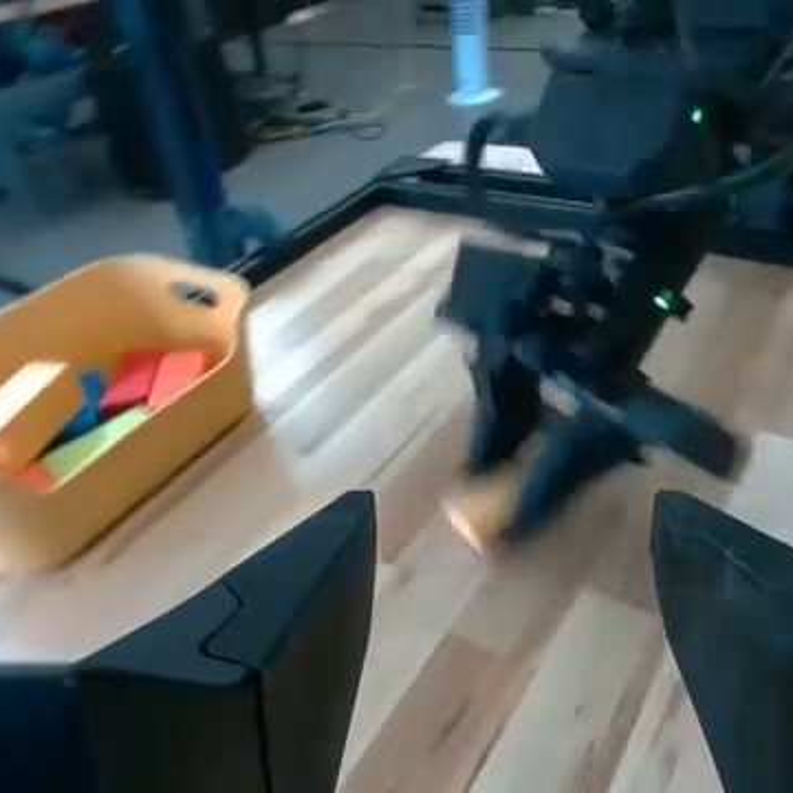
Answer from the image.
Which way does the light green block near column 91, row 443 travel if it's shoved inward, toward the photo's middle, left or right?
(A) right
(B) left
A
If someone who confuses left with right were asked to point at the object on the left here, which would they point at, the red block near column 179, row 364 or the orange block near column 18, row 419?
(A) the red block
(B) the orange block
A
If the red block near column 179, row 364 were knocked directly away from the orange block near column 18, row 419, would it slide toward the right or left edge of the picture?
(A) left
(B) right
B
